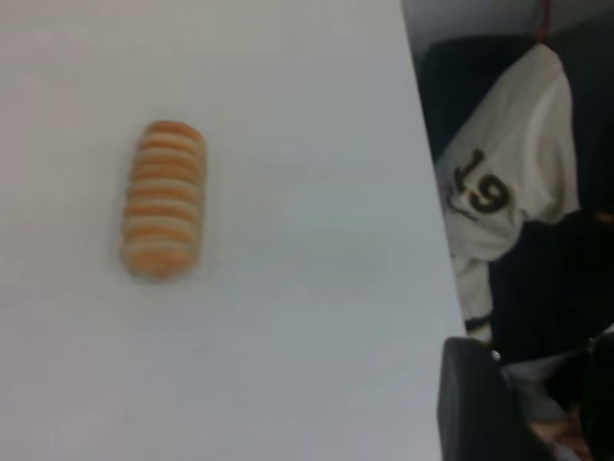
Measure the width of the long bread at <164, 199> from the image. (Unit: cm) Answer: 6.3 centimeters
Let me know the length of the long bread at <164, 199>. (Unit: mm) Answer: 141 millimeters
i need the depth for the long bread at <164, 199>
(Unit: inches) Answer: 18.5 inches
